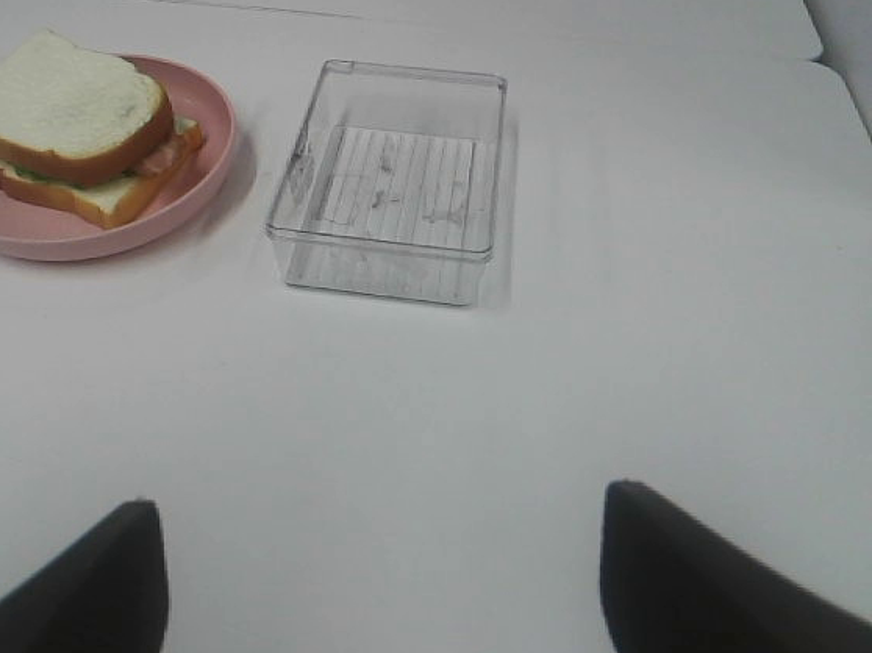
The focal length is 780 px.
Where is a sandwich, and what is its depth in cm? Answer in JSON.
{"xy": [75, 132], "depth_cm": 49.6}
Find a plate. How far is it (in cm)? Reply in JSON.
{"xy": [13, 228], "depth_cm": 50.9}
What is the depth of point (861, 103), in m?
0.614
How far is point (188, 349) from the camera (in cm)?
45.1
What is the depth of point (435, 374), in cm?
44.1
